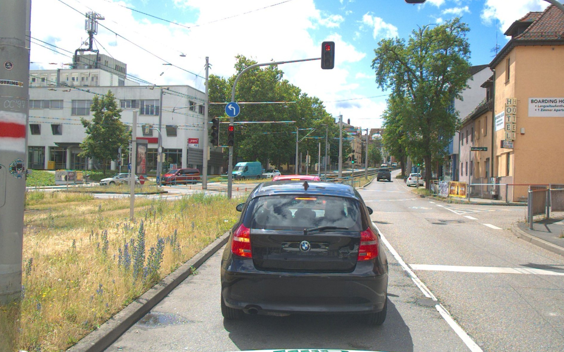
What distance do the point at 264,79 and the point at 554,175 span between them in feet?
175

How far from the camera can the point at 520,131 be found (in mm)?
26495

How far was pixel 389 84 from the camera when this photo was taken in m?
40.4

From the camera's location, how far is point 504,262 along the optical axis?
8.66 m

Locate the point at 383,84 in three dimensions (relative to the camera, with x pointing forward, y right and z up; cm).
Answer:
(3998, 852, 730)

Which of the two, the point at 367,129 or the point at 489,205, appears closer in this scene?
the point at 489,205

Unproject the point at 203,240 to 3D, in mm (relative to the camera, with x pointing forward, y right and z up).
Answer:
(9606, -1577, -1227)

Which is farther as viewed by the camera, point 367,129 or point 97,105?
point 367,129

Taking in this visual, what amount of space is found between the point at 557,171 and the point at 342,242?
26.2 metres

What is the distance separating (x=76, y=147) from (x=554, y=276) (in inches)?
2812

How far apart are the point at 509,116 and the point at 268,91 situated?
51.7 metres

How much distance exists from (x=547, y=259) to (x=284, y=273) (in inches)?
262

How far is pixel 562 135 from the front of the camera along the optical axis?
85.5 ft

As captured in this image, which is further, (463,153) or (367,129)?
(367,129)

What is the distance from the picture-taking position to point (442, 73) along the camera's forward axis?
34863 millimetres

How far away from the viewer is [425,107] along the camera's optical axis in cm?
3678

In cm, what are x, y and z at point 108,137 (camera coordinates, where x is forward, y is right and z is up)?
(5994, -2166, 454)

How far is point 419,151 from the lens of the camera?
1492 inches

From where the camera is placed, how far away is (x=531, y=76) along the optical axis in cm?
2639

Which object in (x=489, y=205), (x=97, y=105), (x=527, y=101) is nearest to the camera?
(x=489, y=205)

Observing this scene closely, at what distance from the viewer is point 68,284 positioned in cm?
553

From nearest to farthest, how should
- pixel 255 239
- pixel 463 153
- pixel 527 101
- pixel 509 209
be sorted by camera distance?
pixel 255 239 → pixel 509 209 → pixel 527 101 → pixel 463 153

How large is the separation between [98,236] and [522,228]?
10.8 m
